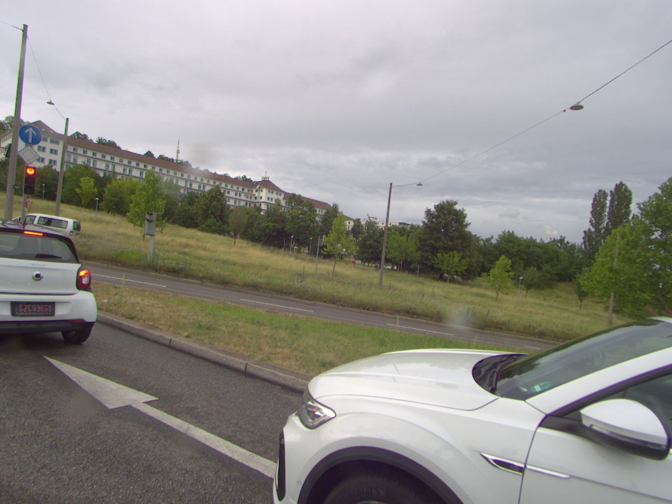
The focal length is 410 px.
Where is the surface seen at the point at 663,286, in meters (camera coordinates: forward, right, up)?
(27.35, 21.10, -2.14)

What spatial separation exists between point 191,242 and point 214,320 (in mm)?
45930

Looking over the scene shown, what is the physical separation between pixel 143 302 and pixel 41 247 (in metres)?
4.28

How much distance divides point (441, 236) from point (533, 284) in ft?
55.5

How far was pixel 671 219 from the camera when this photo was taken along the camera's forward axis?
26.1 m

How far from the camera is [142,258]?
20.9m

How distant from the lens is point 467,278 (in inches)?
2987

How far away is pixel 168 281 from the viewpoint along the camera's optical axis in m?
19.1

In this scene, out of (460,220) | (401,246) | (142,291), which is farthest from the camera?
(460,220)

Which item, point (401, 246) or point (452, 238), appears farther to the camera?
point (452, 238)

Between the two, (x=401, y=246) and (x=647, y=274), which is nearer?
(x=647, y=274)

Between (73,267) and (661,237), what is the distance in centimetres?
3406

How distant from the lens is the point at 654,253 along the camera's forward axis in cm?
2576

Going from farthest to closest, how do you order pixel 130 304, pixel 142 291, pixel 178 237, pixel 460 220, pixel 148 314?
pixel 460 220 > pixel 178 237 > pixel 142 291 > pixel 130 304 > pixel 148 314

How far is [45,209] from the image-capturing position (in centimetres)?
6145

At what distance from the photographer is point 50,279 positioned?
16.4 ft

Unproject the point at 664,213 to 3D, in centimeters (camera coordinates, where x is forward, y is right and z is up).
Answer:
(2660, 2048, 233)

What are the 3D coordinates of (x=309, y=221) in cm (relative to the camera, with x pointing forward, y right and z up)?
(7964, -505, 568)

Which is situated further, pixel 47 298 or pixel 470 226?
pixel 470 226

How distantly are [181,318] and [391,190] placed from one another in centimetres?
3680

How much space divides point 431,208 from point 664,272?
53.9 m

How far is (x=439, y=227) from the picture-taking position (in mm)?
76602

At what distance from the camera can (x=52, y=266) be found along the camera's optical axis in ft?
16.6
